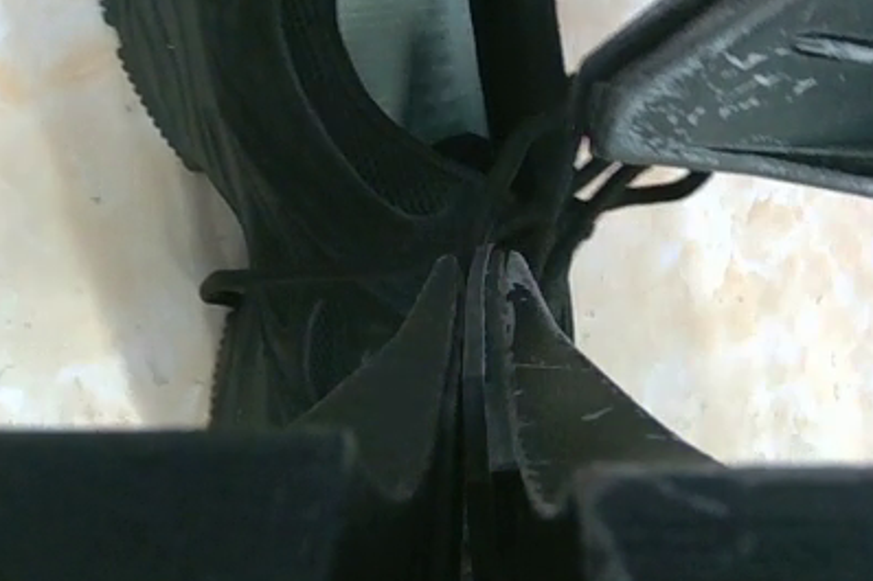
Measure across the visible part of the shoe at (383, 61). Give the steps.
Actual size ≈ 10.8 cm
Opposite edges: (157, 121), (556, 17)
Size in pixels = √((556 - 157)² + (121 - 17)²) = 412 px
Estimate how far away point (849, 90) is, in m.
0.166
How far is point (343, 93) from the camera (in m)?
0.194
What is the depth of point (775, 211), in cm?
42.0
